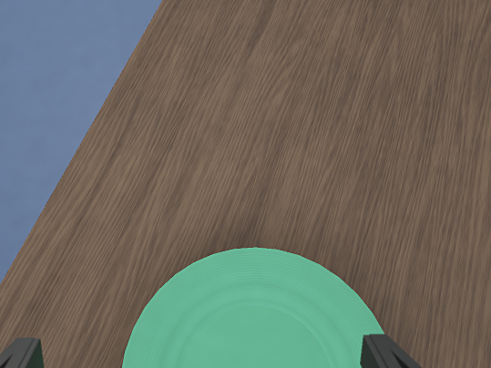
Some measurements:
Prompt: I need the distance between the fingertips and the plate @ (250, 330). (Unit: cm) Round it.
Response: 19

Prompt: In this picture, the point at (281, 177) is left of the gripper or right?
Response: right

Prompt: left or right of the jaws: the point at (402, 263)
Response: right

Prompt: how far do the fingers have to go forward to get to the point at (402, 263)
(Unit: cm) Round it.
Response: 18

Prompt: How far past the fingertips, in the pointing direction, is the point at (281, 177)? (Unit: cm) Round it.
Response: 24

